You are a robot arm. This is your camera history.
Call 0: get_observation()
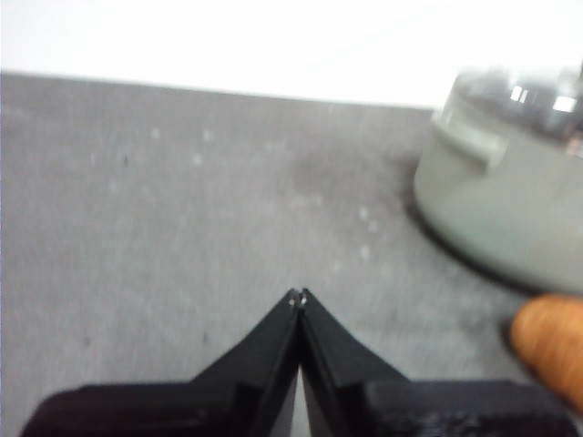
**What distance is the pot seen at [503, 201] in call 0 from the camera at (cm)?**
34.0 centimeters

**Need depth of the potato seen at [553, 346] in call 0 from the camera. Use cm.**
28.0 centimeters

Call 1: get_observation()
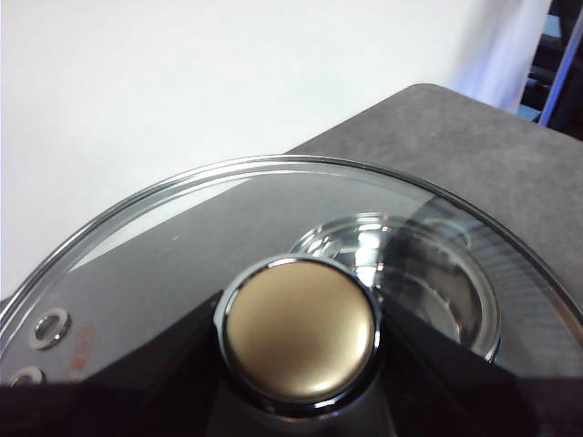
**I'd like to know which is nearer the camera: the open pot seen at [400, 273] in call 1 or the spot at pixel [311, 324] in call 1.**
The spot at pixel [311, 324] in call 1

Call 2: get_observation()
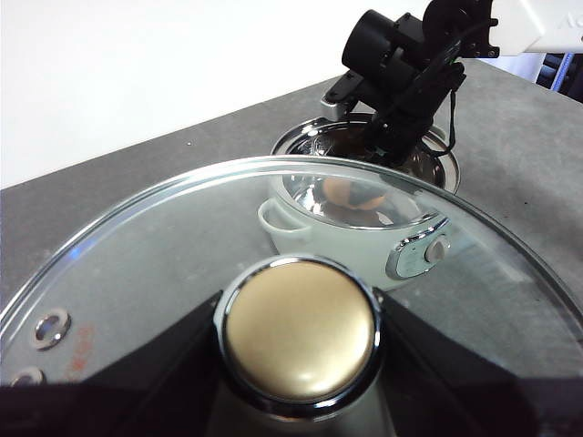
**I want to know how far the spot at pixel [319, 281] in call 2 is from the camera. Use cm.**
10.6 centimeters

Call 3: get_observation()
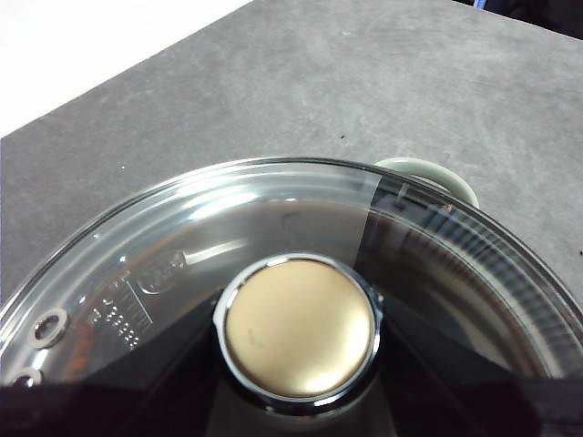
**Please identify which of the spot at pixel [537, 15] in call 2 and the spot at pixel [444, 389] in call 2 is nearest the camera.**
The spot at pixel [444, 389] in call 2

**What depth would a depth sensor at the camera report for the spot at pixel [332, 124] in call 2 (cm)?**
52.9 centimeters

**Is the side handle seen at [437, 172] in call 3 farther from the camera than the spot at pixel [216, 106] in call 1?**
No

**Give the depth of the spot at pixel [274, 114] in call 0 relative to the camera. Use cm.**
66.3 centimeters

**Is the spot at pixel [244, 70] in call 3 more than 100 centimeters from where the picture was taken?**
No

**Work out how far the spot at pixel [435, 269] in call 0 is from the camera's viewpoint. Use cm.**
38.0 centimeters

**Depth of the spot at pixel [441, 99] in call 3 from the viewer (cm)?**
49.1 centimeters

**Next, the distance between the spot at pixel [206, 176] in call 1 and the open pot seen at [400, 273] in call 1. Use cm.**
10.0 centimeters

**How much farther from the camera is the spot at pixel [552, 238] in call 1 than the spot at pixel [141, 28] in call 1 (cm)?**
10.0 centimeters

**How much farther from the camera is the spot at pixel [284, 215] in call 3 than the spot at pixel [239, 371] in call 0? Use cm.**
10.7 centimeters

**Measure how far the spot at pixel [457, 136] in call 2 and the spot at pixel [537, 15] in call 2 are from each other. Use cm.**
49.8 centimeters

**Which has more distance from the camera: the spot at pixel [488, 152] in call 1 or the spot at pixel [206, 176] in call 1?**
The spot at pixel [488, 152] in call 1

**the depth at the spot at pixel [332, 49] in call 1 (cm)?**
81.6 centimeters

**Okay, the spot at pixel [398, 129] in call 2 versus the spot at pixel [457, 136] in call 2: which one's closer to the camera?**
The spot at pixel [398, 129] in call 2

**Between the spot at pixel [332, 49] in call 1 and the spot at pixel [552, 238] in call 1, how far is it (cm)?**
52.2 centimeters

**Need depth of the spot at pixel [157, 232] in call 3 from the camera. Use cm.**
18.0 centimeters

